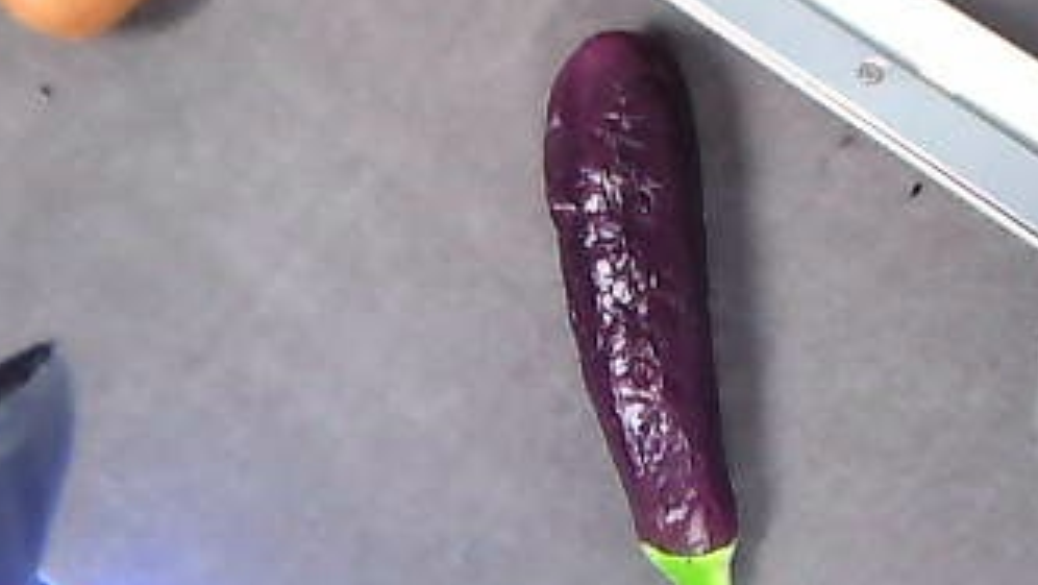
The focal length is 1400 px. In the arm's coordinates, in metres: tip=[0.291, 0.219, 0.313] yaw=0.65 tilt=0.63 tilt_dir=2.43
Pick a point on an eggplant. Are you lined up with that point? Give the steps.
Eggplant: pixel (623, 183)
Going straight down, the gripper lands at: (720, 450)
Offset right in the picture: about -0.026 m
Offset up in the picture: about 0.074 m
Picture right, in the arm's axes = (cos(yaw), sin(yaw)) = (cos(0.65), sin(0.65)) = (0.796, 0.605)
Picture up, in the arm's axes = (-sin(yaw), cos(yaw)) = (-0.605, 0.796)
Move = offset right * picture right + offset up * picture up = -0.026 * (0.796, 0.605) + 0.074 * (-0.605, 0.796) = (-0.065, 0.043) m
New position = tip + move = (0.291, 0.219) + (-0.065, 0.043) = (0.226, 0.262) m
Length of the move = sqrt((-0.065)^2 + 0.043^2) = 0.078 m
Lined up (within 0.02 m)? 0.078 >= 0.02, so no
